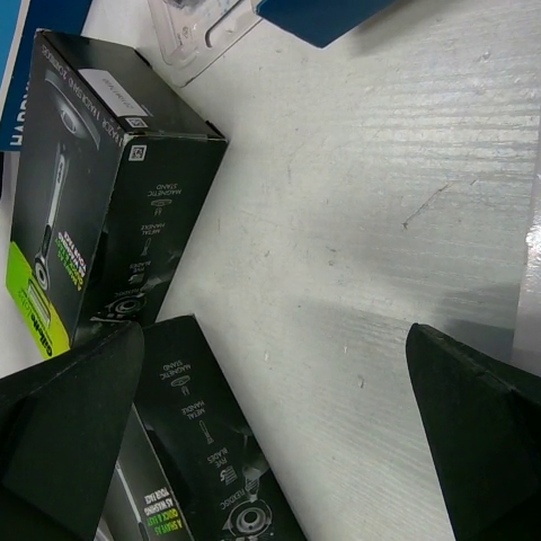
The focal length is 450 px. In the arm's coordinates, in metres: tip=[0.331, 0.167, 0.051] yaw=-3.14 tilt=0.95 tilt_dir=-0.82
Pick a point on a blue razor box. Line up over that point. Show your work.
Blue razor box: pixel (318, 21)
Spot straight below the gripper: (344, 297)
Error right in the image ≈ 0.006 m, ignoring height (the point only appears left of the landing spot because of the viewpoint)
Error up in the image ≈ 0.095 m
Image right, in the arm's axes = (cos(yaw), sin(yaw)) = (cos(-3.14), sin(-3.14)) = (-1.000, -0.002)
Image up, in the arm's axes = (-sin(yaw), cos(yaw)) = (0.002, -1.000)
Move = error right × image right + error up × image up = 0.006 × (-1.000, -0.002) + 0.095 × (0.002, -1.000) = (-0.006, -0.095) m
New position = tip + move = (0.331, 0.167) + (-0.006, -0.095) = (0.325, 0.072) m
Length of the move = √((-0.006)² + (-0.095)²) = 0.095 m
Lined up already (within 0.02 m)? 0.095 ≥ 0.02, so no
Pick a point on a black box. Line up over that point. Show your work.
Black box: pixel (193, 478)
Spot straight below the gripper: (344, 297)
Error right in the image ≈ -0.049 m
Error up in the image ≈ -0.088 m
Image right, in the arm's axes = (cos(yaw), sin(yaw)) = (cos(-3.14), sin(-3.14)) = (-1.000, -0.002)
Image up, in the arm's axes = (-sin(yaw), cos(yaw)) = (0.002, -1.000)
Move = error right × image right + error up × image up = -0.049 × (-1.000, -0.002) + (-0.088) × (0.002, -1.000) = (0.049, 0.088) m
New position = tip + move = (0.331, 0.167) + (0.049, 0.088) = (0.380, 0.255) m
Length of the move = √(0.049² + 0.088²) = 0.101 m
Lined up already (within 0.02 m)? 0.101 ≥ 0.02, so no
